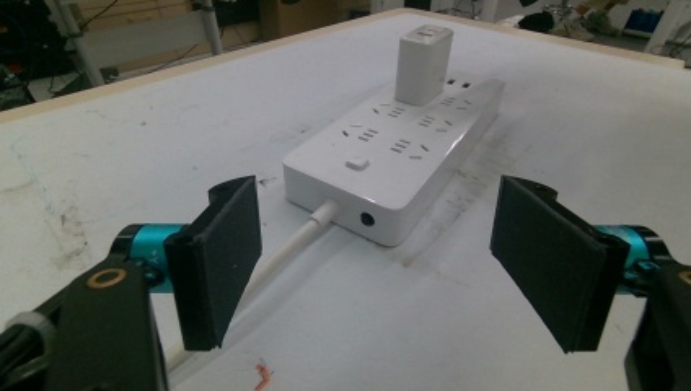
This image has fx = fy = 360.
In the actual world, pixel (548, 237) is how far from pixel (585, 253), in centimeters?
1.2 centimeters
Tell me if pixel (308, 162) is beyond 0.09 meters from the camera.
yep
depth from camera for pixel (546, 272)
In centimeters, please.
8.4 centimeters
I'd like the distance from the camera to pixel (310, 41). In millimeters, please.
514 millimeters
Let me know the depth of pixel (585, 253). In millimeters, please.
71 millimeters
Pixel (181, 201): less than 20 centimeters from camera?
nope
